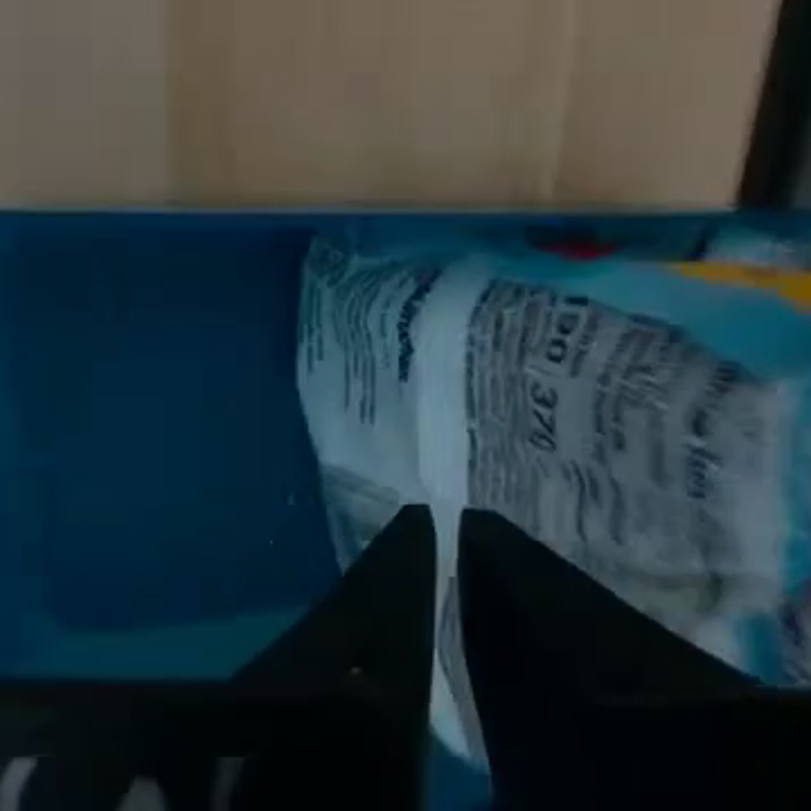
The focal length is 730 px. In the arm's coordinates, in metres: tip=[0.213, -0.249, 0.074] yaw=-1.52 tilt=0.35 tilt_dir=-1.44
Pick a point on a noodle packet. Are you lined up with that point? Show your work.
Noodle packet: pixel (607, 406)
Where the gripper would land: (361, 440)
Error right in the picture ≈ 0.025 m
Error up in the picture ≈ 0.019 m
Picture right, in the arm's axes = (cos(yaw), sin(yaw)) = (cos(-1.52), sin(-1.52)) = (0.051, -0.999)
Picture up, in the arm's axes = (-sin(yaw), cos(yaw)) = (0.999, 0.051)
Move = error right × picture right + error up × picture up = 0.025 × (0.051, -0.999) + 0.019 × (0.999, 0.051) = (0.020, -0.024) m
New position = tip + move = (0.213, -0.249) + (0.020, -0.024) = (0.233, -0.273) m
Distance to move = √(0.020² + (-0.024)²) = 0.031 m
Lined up (within 0.02 m)? 0.031 ≥ 0.02, so no
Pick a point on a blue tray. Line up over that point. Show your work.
Blue tray: pixel (88, 429)
Where the gripper would land: (361, 440)
Error right in the picture ≈ -0.054 m
Error up in the picture ≈ -0.003 m
Picture right, in the arm's axes = (cos(yaw), sin(yaw)) = (cos(-1.52), sin(-1.52)) = (0.051, -0.999)
Picture up, in the arm's axes = (-sin(yaw), cos(yaw)) = (0.999, 0.051)
Move = error right × picture right + error up × picture up = -0.054 × (0.051, -0.999) + (-0.003) × (0.999, 0.051) = (-0.006, 0.054) m
New position = tip + move = (0.213, -0.249) + (-0.006, 0.054) = (0.207, -0.195) m
Distance to move = √((-0.006)² + 0.054²) = 0.054 m
Lined up already (within 0.02 m)? 0.054 ≥ 0.02, so no
